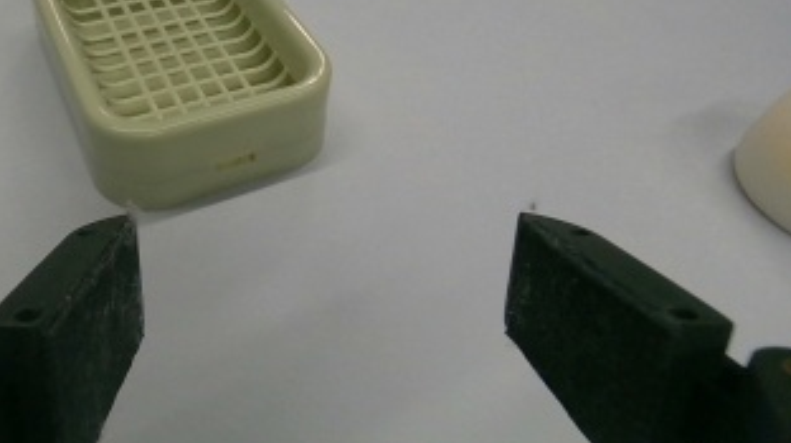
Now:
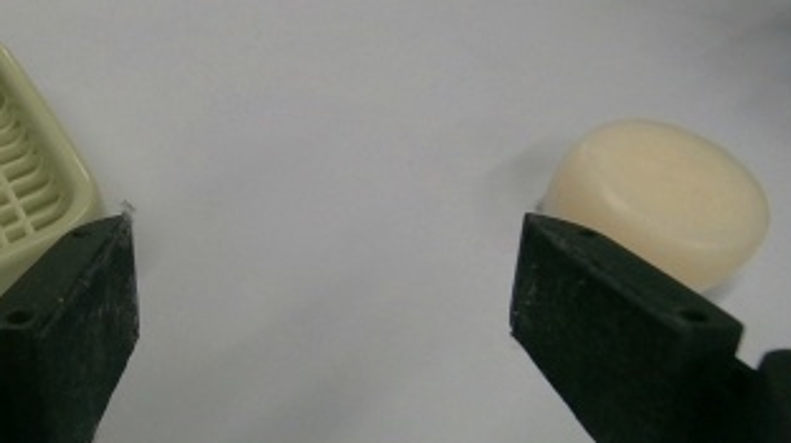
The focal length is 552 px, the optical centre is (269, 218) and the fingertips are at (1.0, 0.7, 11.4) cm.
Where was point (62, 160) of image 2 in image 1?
[290, 38]
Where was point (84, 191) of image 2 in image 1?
[317, 66]
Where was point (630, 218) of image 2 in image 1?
out of view
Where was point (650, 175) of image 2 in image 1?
out of view
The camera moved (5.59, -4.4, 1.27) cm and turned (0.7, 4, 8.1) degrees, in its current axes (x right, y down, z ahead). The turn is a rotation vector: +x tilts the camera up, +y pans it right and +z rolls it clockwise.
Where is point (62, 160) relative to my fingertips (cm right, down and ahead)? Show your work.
In image 1: (290, 38)
Lens distortion: small
Corrected for the turn = (290, 38) rotated by (-0.7, -4, -8.1) degrees = (227, 47)
Parallax in x = 227 - 62 = 165 px
Pixels from centre = 227 - 269 = -42 px
Depth = (focal length × move right - pixels from centre × move ahead) / parallax = (552 × 5.59 - (-42) × 1.27) / 165 = (3085.68 - (-53.34)) / 165 = 3139.02 / 165 = 19.0 cm
Right of the camera = (x - centre x) × depth / focal length = (62 - 269) × 19.0 / 552 = -7.1 cm
Down from the camera = (y - centre y) × depth / focal length = (160 - 218) × 19.0 / 552 = -2.0 cm
From the fingertips = (right, down, depth) - fingertips = (-7.1, -2.0, 19.0) - (1.0, 0.7, 11.4) = (-8.1, -2.7, 7.6) cm
Would the fingertips close on that exact spot? no
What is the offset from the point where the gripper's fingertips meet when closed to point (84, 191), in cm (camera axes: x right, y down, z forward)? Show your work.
In image 1: (317, 66)
Lens distortion: small
Corrected for the turn = (317, 66) rotated by (-0.7, -4, -8.1) degrees = (257, 71)
Parallax in x = 257 - 84 = 173 px
Pixels from centre = 257 - 269 = -12 px
Depth = (focal length × move right - pixels from centre × move ahead) / parallax = (552 × 5.59 - (-12) × 1.27) / 173 = (3085.68 - (-15.24)) / 173 = 3100.92 / 173 = 17.9 cm
Right of the camera = (x - centre x) × depth / focal length = (84 - 269) × 17.9 / 552 = -6.0 cm
Down from the camera = (y - centre y) × depth / focal length = (191 - 218) × 17.9 / 552 = -0.9 cm
From the fingertips = (right, down, depth) - fingertips = (-6.0, -0.9, 17.9) - (1.0, 0.7, 11.4) = (-7.0, -1.6, 6.5) cm
Would the fingertips close on that exact spot? no
